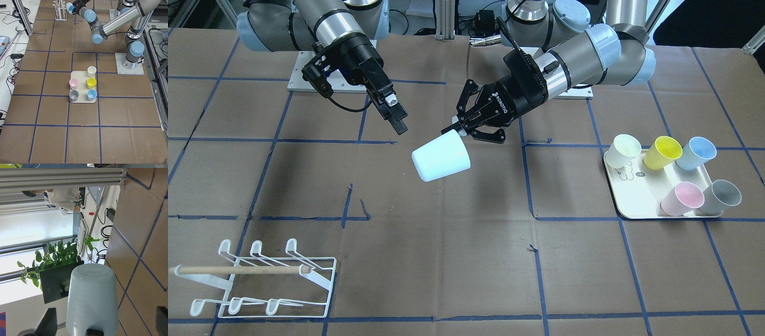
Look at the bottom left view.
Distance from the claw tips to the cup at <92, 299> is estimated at five centimetres.
